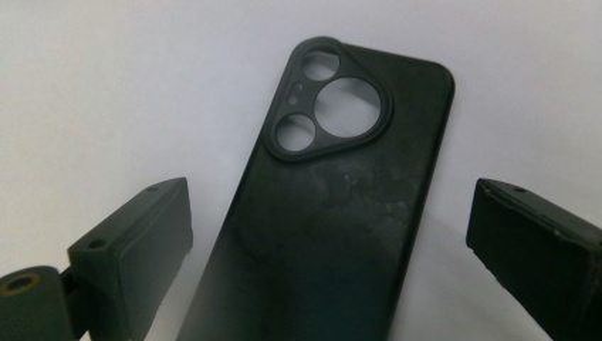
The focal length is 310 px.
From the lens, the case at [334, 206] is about 13 cm away.
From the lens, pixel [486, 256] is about 9 cm away.
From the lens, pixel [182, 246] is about 9 cm away.
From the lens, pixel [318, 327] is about 12 cm away.
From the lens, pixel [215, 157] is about 16 cm away.
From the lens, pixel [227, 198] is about 15 cm away.
